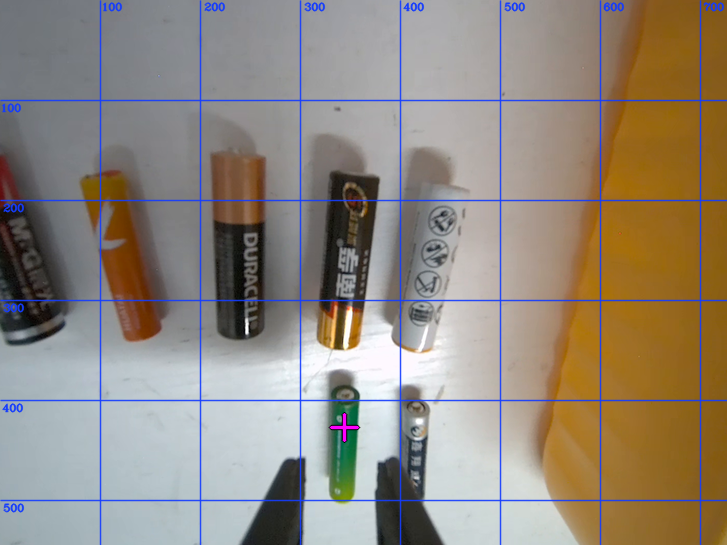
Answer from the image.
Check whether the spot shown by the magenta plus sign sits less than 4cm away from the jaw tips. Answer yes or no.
Yes.
